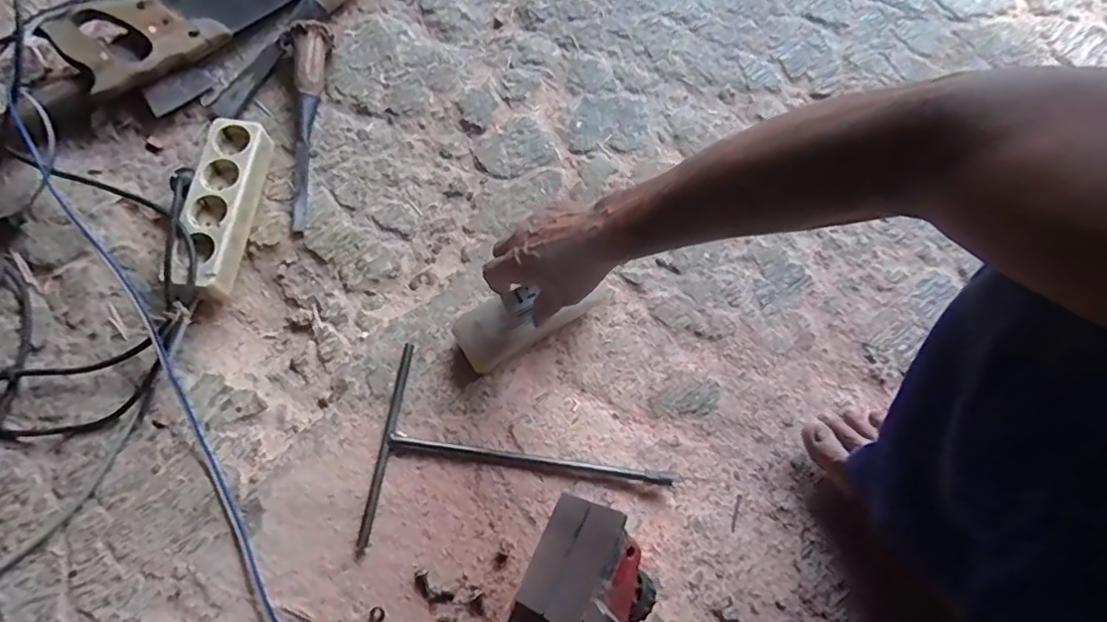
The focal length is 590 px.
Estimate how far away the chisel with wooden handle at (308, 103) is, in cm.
68.0
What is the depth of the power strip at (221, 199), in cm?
63.9
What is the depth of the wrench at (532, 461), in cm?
57.6
